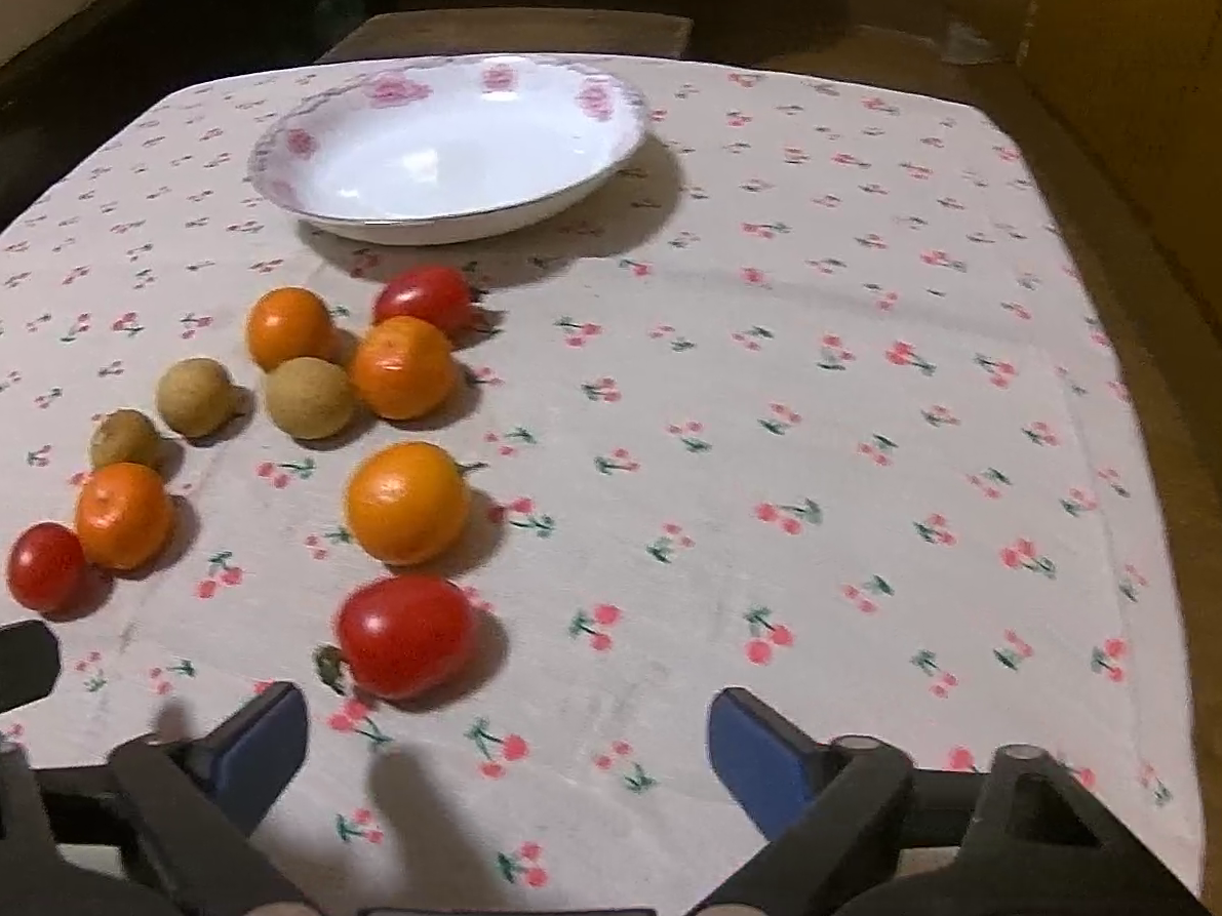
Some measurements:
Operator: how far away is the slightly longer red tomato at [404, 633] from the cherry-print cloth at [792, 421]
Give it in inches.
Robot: 5.8 in
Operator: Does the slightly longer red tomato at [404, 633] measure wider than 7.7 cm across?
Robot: no
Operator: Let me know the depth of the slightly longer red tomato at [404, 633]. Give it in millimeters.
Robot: 185 mm
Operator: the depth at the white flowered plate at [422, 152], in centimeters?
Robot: 36.0 cm
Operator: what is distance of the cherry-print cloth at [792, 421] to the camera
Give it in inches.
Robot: 9.5 in
